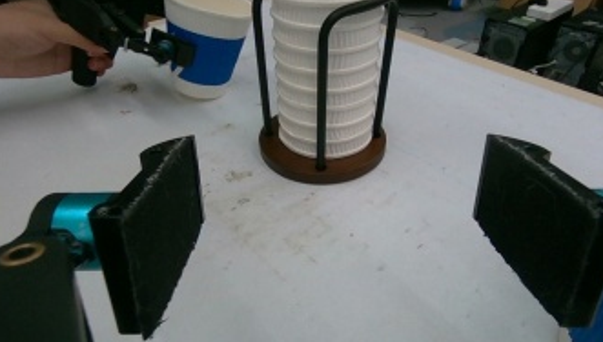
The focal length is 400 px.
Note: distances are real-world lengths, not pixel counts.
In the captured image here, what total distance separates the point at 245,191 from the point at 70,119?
21.5 cm

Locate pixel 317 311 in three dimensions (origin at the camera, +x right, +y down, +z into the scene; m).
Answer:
(0.009, 0.078, 0.217)

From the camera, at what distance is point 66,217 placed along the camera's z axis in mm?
81

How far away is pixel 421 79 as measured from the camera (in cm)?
44.1

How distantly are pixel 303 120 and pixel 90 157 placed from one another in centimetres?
18.9

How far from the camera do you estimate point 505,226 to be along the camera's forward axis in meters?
0.097

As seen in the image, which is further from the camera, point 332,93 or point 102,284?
point 332,93

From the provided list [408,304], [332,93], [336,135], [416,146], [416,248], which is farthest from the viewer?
[416,146]

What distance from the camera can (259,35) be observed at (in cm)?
28.6

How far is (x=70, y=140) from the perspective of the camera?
1.181 feet

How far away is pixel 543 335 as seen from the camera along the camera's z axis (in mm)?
202

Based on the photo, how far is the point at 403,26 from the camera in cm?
251.1

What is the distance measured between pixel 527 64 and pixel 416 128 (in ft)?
4.746

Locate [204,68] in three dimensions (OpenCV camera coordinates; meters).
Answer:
(-0.092, -0.098, 0.382)

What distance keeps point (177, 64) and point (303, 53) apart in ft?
0.515

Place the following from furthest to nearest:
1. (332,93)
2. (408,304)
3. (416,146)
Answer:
(416,146)
(332,93)
(408,304)

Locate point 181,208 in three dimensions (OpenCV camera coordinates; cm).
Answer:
(-2.9, 0.9, 9.5)

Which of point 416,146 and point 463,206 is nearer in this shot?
point 463,206

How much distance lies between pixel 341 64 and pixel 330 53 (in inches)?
0.46

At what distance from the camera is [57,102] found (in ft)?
1.366

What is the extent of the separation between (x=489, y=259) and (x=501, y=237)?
162mm

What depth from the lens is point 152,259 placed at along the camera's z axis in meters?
0.079

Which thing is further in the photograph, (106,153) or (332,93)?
(106,153)
